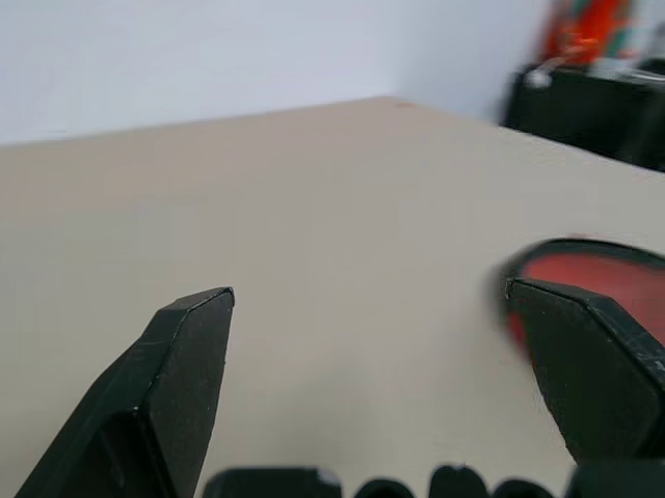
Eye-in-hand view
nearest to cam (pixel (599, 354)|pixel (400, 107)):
Pixel (599, 354)
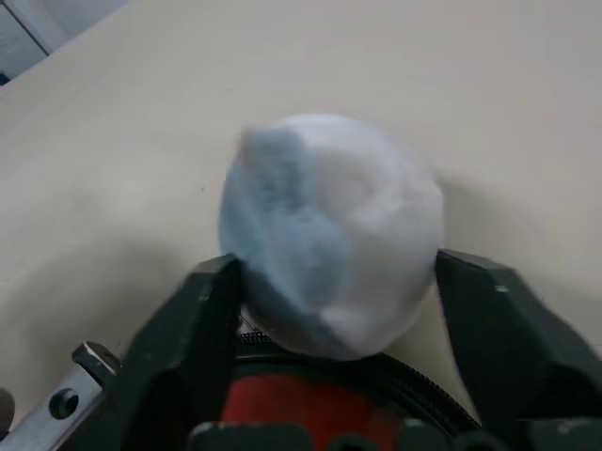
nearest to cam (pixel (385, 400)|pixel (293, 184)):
Pixel (293, 184)
